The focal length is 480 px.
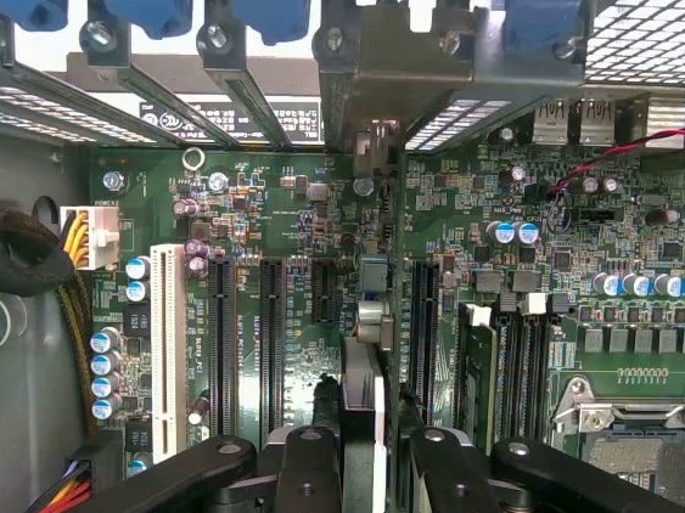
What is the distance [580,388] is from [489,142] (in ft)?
0.362

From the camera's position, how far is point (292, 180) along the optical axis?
19.2cm

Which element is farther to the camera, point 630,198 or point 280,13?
point 630,198

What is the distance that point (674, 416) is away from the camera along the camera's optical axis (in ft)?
0.666

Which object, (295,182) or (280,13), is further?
(295,182)

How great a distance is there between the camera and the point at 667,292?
195 millimetres

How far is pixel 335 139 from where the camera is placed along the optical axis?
165 mm

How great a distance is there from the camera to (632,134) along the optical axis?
0.571 feet

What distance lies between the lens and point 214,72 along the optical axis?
87 millimetres

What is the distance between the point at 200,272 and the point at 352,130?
8.5 cm

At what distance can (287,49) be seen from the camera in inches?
3.33

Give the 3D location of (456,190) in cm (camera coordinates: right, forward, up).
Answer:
(4.6, 19.5, 2.7)

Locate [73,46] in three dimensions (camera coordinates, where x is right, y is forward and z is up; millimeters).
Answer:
(-48, 84, 37)

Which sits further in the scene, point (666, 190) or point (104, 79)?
point (666, 190)

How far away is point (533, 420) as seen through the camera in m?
0.202

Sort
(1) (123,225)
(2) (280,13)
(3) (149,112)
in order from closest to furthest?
(2) (280,13), (3) (149,112), (1) (123,225)

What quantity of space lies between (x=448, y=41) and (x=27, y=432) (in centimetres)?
18.3

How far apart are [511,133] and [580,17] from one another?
103 mm

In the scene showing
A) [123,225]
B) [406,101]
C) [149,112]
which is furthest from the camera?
[123,225]

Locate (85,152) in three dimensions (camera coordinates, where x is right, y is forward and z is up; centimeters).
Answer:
(-10.2, 18.8, 4.1)

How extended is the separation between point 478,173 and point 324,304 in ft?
0.270

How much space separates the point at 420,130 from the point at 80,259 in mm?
124

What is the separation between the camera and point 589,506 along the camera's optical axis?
8.3 cm
